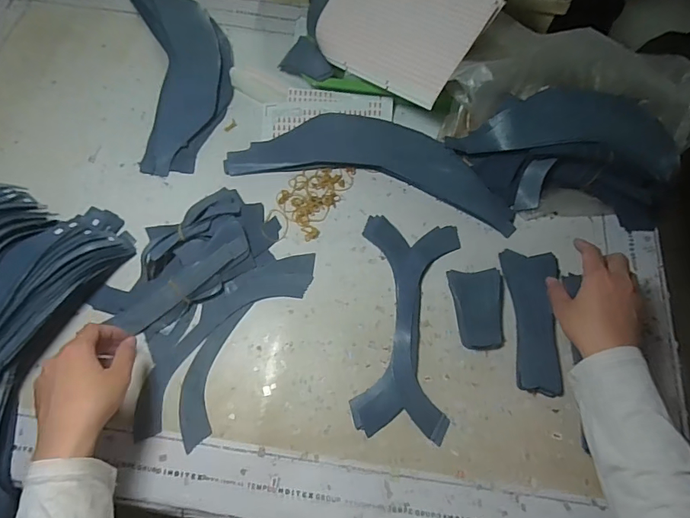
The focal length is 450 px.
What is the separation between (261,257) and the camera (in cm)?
53.8

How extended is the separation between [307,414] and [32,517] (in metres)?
0.242

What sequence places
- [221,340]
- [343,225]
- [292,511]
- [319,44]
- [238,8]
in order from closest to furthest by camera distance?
[292,511]
[221,340]
[343,225]
[319,44]
[238,8]

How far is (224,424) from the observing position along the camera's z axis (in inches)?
18.33

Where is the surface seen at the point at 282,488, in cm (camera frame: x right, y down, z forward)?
(-6.1, 22.7, 44.2)

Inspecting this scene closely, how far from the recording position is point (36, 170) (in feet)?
1.897

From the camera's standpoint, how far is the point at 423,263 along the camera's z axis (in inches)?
21.29

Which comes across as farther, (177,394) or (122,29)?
(122,29)

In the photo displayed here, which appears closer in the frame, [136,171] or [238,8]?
[136,171]

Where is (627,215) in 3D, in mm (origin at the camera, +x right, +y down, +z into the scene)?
(358, -54, 566)

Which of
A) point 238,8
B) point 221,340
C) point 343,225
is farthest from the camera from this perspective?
point 238,8

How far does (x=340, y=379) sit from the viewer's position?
19.24 inches

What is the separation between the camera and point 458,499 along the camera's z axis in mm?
444

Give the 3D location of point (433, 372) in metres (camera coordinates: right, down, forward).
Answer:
(0.098, 0.125, 0.493)

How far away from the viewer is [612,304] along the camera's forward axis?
402 mm

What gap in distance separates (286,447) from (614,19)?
1.141 m

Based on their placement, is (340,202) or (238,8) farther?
(238,8)

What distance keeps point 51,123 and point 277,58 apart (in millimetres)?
326

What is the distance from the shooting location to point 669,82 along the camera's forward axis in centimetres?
55.2

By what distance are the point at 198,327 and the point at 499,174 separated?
1.369ft

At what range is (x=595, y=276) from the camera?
0.427 metres

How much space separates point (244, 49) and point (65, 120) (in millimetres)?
270
